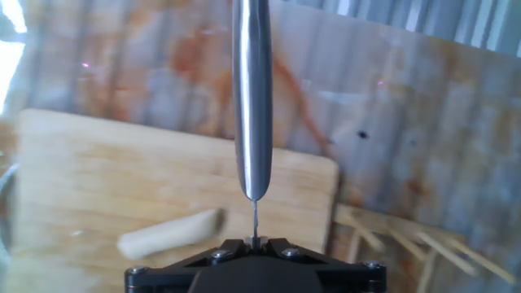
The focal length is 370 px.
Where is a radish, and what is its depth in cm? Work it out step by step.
Location: (170, 232)
Opposite edges: (119, 250), (224, 220)
Span in the image = √((224 − 119)² + (250 − 220)²) = 109 px
Actual span ≈ 11.4 cm
Depth = focal length × actual span ÷ span in the image = 370 × 11.4 ÷ 109 = 38.7 cm
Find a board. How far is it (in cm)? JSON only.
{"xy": [97, 179], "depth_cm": 38.8}
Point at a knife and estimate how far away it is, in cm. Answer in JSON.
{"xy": [250, 97], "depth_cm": 14.8}
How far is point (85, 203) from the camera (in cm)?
39.1
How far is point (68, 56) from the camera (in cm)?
38.8
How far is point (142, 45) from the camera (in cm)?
39.3
